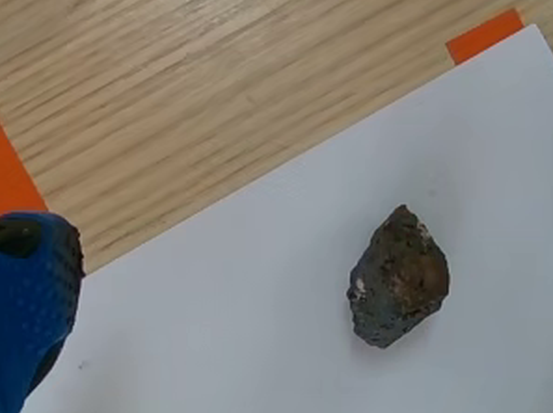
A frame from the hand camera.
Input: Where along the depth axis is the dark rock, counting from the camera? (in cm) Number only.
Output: 14.5
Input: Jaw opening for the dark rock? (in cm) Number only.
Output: 2.5
